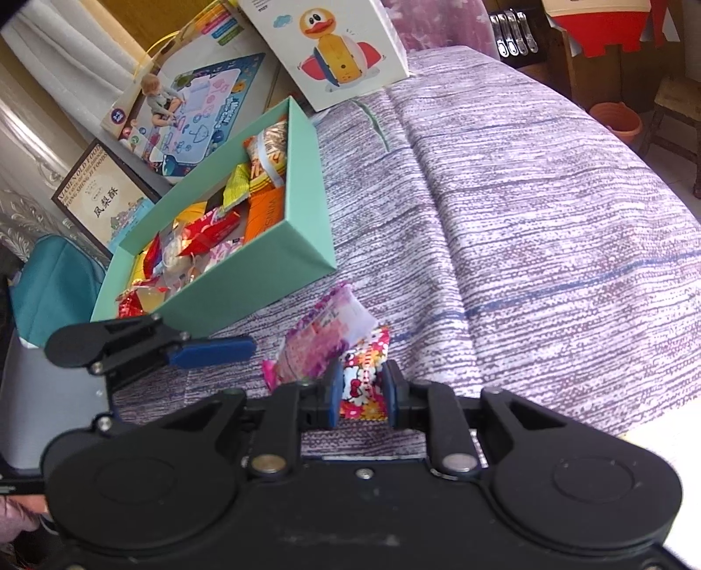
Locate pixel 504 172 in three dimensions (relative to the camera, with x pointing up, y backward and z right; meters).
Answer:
(0.083, -0.207, 0.101)

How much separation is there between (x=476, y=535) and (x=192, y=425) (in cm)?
7.5

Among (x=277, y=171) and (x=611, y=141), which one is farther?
(x=277, y=171)

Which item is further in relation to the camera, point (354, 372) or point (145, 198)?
point (145, 198)

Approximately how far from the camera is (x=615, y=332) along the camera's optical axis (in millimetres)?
127

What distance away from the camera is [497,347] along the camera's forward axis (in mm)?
150

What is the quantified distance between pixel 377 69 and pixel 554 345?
0.37m

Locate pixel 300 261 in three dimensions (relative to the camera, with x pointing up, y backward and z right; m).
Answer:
(0.018, -0.215, -0.042)

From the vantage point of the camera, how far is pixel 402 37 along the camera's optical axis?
40.8 cm

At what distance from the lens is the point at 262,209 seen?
0.901ft

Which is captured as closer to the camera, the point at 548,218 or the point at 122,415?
the point at 548,218

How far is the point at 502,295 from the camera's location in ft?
0.53

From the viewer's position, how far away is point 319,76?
1.152 feet

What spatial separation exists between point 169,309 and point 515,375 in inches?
9.70

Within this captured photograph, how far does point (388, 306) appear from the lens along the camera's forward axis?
192 millimetres

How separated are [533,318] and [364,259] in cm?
11.6

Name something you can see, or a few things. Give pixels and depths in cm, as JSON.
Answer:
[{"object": "white duck toy box", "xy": [333, 48], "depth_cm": 31.7}, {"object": "play-mat box", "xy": [193, 105], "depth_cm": 40.2}, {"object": "small flowered candy packet", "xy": [365, 382], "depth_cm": 13.6}, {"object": "purple cloth", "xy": [526, 198], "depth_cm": 18.9}, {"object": "framed box", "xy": [100, 202], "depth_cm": 47.4}]

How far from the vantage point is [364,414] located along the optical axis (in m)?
0.13
